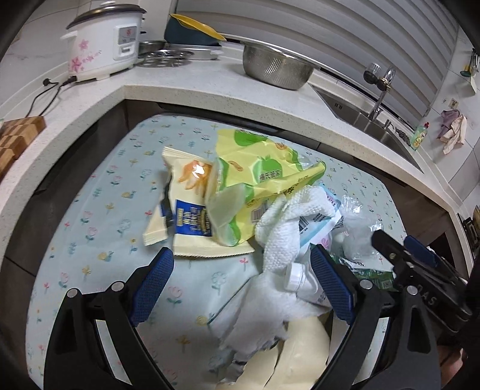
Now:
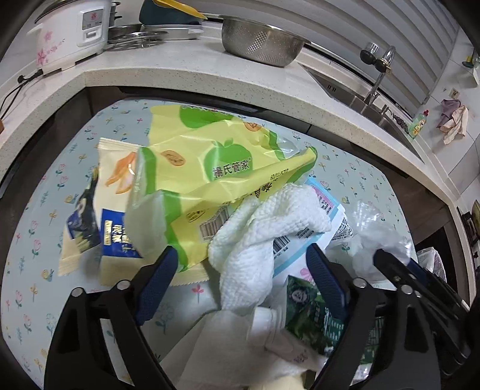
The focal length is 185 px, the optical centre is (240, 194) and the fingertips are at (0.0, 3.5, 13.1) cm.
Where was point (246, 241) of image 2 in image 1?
[285, 217]
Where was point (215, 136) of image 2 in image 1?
[259, 153]
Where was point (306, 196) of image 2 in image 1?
[319, 192]
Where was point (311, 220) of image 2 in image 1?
[323, 206]
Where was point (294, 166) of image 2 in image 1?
[311, 174]
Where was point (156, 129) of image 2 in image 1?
[220, 145]
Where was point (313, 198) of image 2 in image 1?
[323, 194]
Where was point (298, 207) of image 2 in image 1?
[314, 198]
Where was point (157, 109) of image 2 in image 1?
[220, 131]
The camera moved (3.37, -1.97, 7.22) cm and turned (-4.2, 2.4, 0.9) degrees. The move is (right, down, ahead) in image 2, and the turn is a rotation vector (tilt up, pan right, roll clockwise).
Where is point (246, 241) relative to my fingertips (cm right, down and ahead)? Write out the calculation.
In image 1: (285, 217)
Lens distortion: small
Corrected for the turn = (285, 217) rotated by (4.2, -2.4, -0.9) degrees = (277, 203)
Disparity in y = 203 − 241 = -38 px
Pixels from centre = 203 − 194 = 9 px
Depth = (focal length × move down − pixels from centre × move ahead) ÷ disparity = (185 × (-1.97) − 9 × 7.22) ÷ (-38) = (-364.45 − 64.98) ÷ (-38) = -429.43 ÷ (-38) = 11.3 cm
Right of the camera = (x − centre x) × depth ÷ focal length = (246 − 240) × 11.3 ÷ 185 = 0.4 cm
Down from the camera = (y − centre y) × depth ÷ focal length = (241 − 194) × 11.3 ÷ 185 = 2.9 cm
Offset = (right, down, depth) − fingertips = (0.4, 2.9, 11.3) − (0.0, 3.5, 13.1) = (0.4, -0.6, -1.8) cm
Between the fingers? yes
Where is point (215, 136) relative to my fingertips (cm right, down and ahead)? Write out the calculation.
In image 1: (259, 153)
Lens distortion: small
Corrected for the turn = (259, 153) rotated by (4.2, -2.4, -0.9) degrees = (251, 138)
Disparity in x = 251 − 215 = 36 px
Pixels from centre = 251 − 240 = 11 px
Depth = (focal length × move right − pixels from centre × move ahead) ÷ disparity = (185 × 3.37 − 11 × 7.22) ÷ 36 = (623.45 − 79.42) ÷ 36 = 544.03 ÷ 36 = 15.1 cm
Right of the camera ≈ -2.1 cm
Down from the camera ≈ -4.9 cm
Offset = (right, down, depth) − fingertips = (-2.1, -4.9, 15.1) − (0.0, 3.5, 13.1) = (-2.1, -8.4, 2.0) cm
Between the fingers? no
